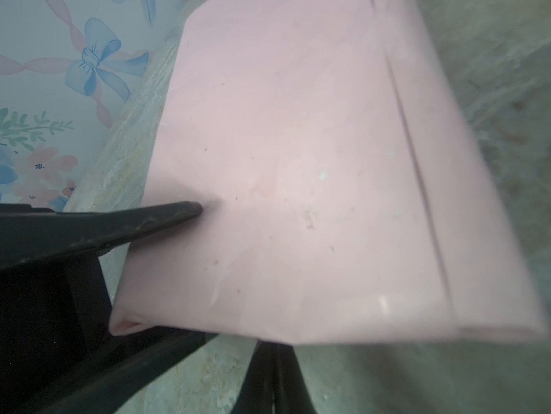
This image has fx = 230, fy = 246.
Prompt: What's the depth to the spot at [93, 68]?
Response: Approx. 48.8 cm

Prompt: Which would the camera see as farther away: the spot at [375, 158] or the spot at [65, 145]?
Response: The spot at [65, 145]

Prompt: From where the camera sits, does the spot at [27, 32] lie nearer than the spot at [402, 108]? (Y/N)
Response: N

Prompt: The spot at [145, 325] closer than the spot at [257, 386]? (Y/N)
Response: N

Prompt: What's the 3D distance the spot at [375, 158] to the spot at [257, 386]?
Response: Approx. 6.6 cm

